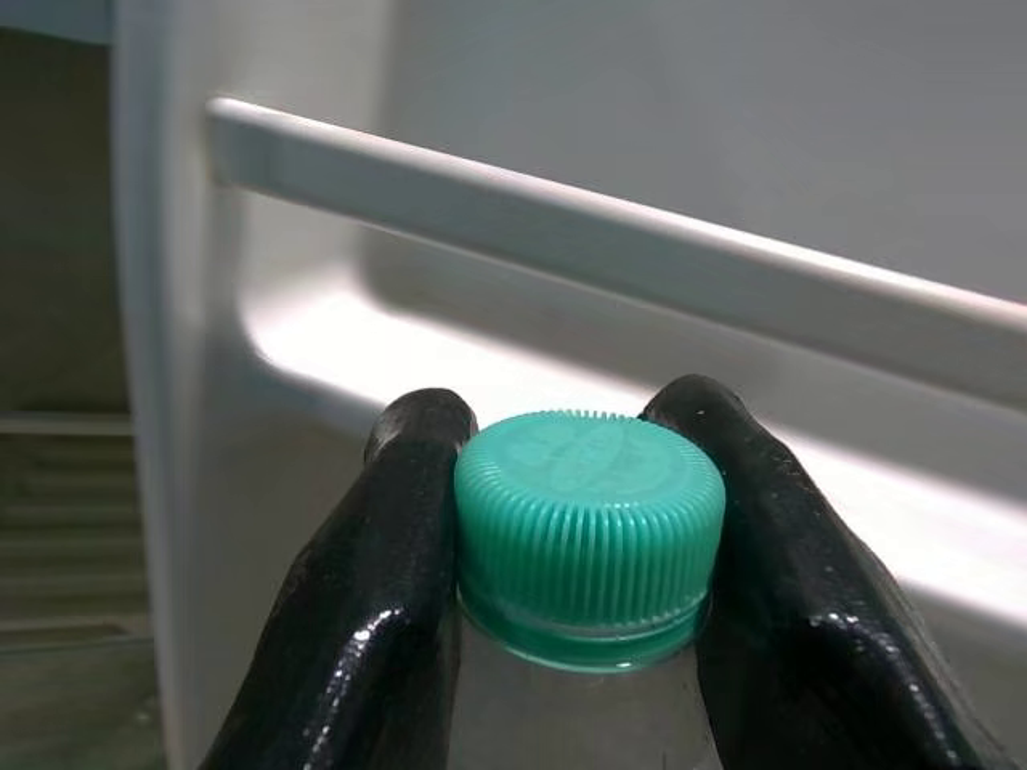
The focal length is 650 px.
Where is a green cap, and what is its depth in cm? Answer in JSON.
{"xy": [588, 522], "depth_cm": 6.1}
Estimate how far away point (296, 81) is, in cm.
12.7
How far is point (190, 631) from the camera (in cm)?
16.8
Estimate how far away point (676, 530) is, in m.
0.062
